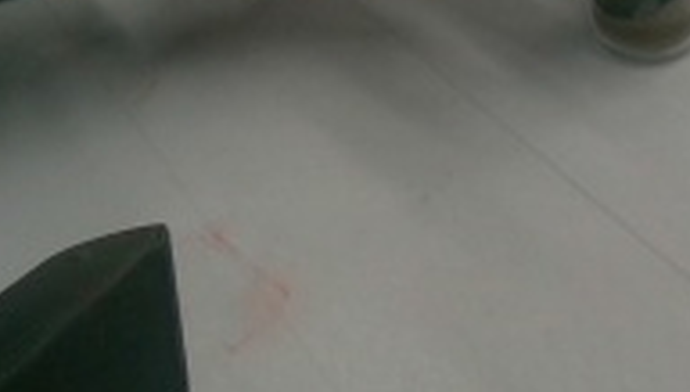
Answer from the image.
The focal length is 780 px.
Operator: Estimate how far from the lens the point at (648, 113) is. Use millimetres. Just the number.
Robot: 237
Operator: depth of the point at (318, 113)
Use millimetres. Just the number.
Robot: 277
Operator: What's the depth of the point at (508, 127) in this frame? Use millimetres. Just the number.
Robot: 250
Operator: How far does the camera sit from the point at (386, 206)? Use millimetres. Just the number.
Robot: 246
Operator: For this image, determine the depth of the point at (648, 379). Use millimetres. Just the number.
Robot: 190
